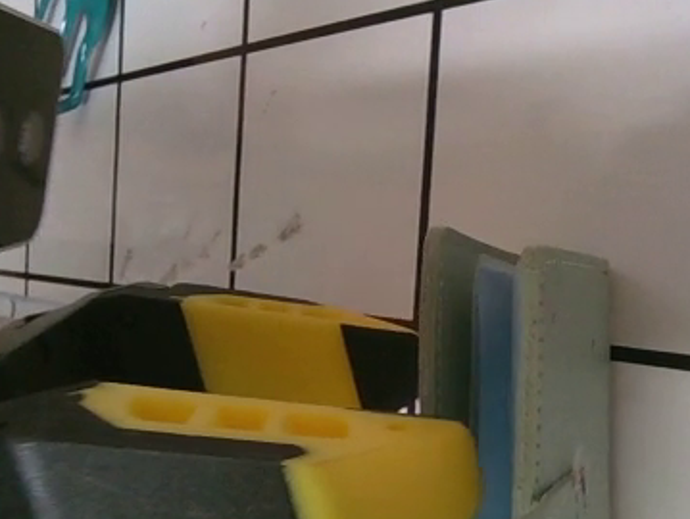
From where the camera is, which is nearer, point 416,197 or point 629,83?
point 629,83

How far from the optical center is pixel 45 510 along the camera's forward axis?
0.11m

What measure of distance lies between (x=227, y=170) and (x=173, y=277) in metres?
0.06

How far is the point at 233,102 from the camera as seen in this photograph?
12.42 inches

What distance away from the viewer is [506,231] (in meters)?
0.21

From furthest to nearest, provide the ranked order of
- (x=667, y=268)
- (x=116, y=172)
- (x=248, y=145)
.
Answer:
1. (x=116, y=172)
2. (x=248, y=145)
3. (x=667, y=268)

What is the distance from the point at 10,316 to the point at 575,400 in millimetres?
398

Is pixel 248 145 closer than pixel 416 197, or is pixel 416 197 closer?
pixel 416 197

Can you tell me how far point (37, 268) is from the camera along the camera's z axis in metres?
0.45

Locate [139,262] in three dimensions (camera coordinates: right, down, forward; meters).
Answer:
(-0.094, 0.002, 0.365)

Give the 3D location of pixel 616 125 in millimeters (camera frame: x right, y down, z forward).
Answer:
(70, -34, 192)

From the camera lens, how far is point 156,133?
0.36 metres

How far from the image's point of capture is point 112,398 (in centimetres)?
12.2

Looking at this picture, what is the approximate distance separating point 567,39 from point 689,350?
0.294 ft

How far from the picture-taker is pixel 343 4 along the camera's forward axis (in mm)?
271

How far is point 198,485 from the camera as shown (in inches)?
4.03

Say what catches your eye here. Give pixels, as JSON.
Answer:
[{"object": "holder", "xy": [564, 371]}]

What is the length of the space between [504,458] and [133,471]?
7.9cm
